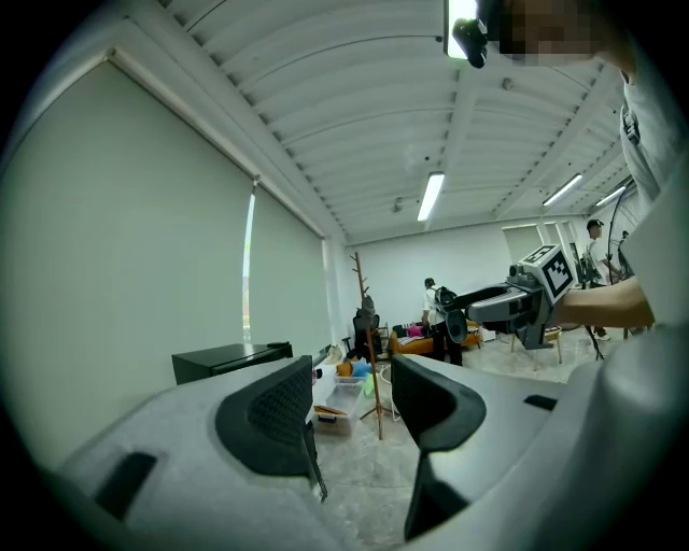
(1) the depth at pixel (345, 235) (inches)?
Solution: approximately 148.2 inches
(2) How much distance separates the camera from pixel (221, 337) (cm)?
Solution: approximately 90.8 centimeters
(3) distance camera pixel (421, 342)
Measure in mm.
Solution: approximately 2663 millimeters
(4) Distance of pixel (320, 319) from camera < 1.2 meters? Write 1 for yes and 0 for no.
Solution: 0
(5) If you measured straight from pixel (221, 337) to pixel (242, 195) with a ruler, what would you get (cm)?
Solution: approximately 121.2 centimeters
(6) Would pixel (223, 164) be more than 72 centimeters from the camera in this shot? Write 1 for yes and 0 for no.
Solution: 1
